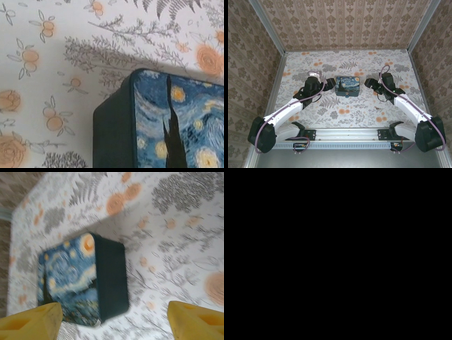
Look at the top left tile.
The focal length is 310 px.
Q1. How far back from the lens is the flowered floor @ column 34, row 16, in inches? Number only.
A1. 11.4

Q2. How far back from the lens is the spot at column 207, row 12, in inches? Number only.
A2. 16.3

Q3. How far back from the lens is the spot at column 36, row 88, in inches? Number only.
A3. 10.4

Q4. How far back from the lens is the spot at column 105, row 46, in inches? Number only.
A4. 12.3

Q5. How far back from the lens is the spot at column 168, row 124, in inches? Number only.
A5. 8.3

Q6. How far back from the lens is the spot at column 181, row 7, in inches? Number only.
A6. 15.4

